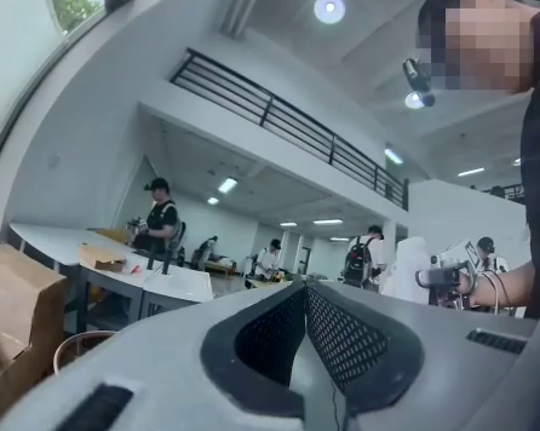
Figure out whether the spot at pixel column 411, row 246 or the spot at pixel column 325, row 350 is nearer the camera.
The spot at pixel column 325, row 350

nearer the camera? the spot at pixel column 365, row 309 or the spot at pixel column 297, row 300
The spot at pixel column 365, row 309

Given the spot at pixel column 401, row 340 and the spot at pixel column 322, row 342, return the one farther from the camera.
The spot at pixel column 322, row 342

